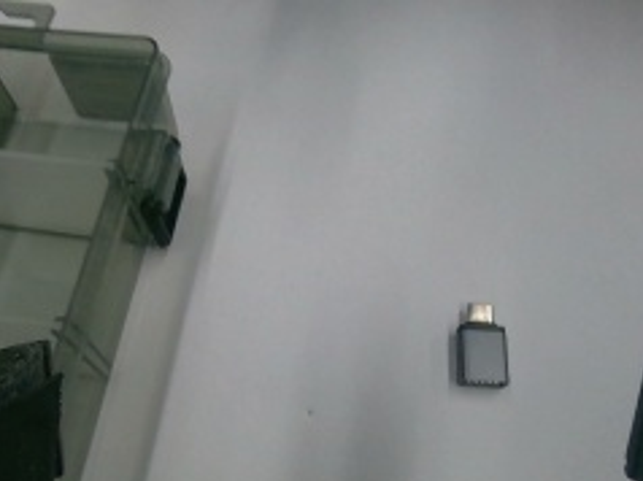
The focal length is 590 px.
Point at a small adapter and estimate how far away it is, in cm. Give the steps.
Pixel: (479, 336)
Edges: (457, 345), (506, 345)
Size in pixels = 506 - 457 = 49 px
Actual size ≈ 1.5 cm
Distance = focal length × actual size / size in pixels = 590 × 1.5 / 49 = 18.1 cm
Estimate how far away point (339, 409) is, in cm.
17.9
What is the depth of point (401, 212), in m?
0.204
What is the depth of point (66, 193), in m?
0.177
